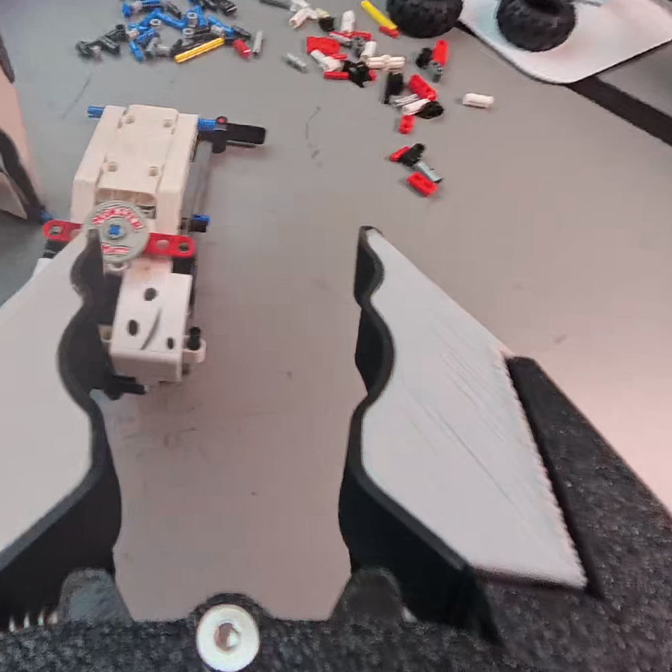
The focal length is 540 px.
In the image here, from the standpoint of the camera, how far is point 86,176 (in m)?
0.185

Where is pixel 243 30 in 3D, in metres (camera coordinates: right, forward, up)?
(-0.070, 0.365, 0.223)

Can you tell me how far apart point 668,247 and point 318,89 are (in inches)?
9.13

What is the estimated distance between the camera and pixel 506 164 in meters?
0.363

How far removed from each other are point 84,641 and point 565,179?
0.379 metres

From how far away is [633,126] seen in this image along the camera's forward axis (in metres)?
0.407

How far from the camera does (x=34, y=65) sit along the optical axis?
1.038 feet

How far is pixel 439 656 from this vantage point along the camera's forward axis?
0.184ft

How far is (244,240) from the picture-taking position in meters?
0.294

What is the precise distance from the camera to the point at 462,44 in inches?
16.35

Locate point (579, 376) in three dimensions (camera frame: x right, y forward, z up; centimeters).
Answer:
(11.4, 30.2, -1.6)

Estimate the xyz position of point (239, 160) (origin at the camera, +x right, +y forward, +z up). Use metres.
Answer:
(-0.063, 0.318, 0.110)

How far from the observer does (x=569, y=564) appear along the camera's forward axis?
7.1cm

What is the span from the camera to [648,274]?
34.4cm
